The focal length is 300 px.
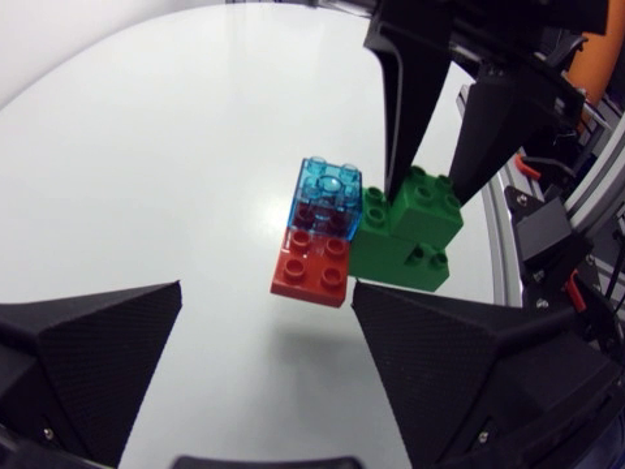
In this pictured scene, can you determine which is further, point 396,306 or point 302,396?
point 302,396

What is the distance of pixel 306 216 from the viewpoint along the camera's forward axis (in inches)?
5.17

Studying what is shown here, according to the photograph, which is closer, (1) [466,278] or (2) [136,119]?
(1) [466,278]

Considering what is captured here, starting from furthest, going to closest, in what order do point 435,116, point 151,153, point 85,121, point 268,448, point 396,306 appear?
point 435,116 → point 85,121 → point 151,153 → point 268,448 → point 396,306

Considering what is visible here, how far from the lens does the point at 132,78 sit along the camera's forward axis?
0.377 m

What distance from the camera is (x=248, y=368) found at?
0.593ft

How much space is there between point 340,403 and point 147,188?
0.821 feet

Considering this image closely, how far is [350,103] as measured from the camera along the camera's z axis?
386 millimetres

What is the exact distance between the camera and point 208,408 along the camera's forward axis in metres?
0.160

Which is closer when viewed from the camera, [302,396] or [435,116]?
[302,396]

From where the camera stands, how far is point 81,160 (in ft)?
0.850

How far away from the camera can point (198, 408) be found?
0.158 meters

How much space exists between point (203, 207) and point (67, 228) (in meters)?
0.141

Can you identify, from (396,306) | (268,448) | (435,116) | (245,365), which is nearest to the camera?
(396,306)

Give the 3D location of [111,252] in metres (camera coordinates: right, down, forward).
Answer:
(-0.167, 0.018, 0.207)

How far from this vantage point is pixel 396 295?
3.57 inches

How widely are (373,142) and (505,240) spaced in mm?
189

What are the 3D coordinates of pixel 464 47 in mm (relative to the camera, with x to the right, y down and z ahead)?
(73, -81, 102)

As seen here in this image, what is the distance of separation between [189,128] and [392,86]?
0.265 meters

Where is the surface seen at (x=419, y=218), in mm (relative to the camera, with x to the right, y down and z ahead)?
(48, -6, 125)

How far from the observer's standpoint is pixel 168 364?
17.1 cm

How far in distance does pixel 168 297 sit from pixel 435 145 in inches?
14.55

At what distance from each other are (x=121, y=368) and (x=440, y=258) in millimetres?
155
